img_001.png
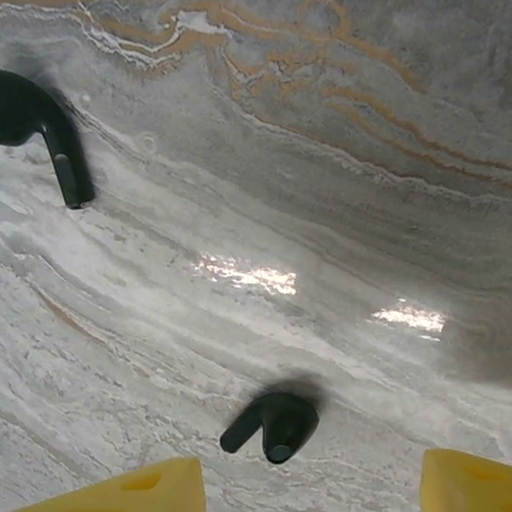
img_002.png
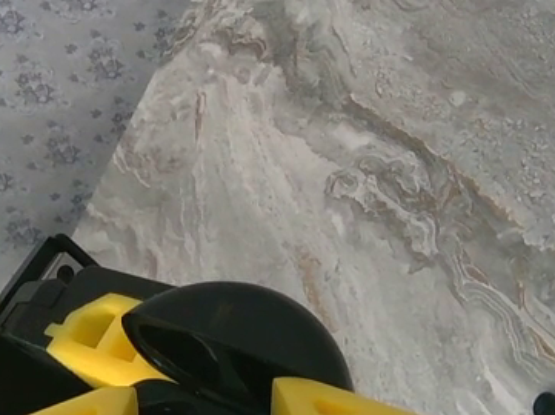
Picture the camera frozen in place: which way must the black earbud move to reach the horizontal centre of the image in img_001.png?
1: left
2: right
2
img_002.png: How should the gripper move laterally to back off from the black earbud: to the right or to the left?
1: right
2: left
2
